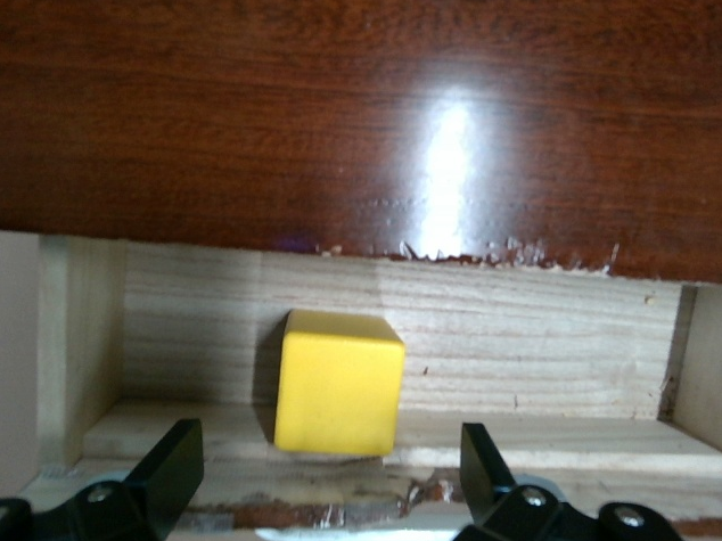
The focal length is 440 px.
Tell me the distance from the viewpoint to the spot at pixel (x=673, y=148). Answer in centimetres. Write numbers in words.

fourteen centimetres

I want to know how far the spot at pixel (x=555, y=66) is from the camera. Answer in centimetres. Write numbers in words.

thirteen centimetres

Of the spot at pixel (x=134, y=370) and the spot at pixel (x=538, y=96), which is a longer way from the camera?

the spot at pixel (x=134, y=370)

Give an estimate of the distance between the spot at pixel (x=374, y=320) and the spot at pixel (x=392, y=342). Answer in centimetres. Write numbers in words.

four centimetres

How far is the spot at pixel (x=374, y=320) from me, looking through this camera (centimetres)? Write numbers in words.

twenty-one centimetres

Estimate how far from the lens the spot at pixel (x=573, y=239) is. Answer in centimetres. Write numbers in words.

fourteen centimetres

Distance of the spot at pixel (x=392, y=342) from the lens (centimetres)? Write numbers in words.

eighteen centimetres

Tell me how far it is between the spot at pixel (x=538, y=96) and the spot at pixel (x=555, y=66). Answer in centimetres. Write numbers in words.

one centimetre

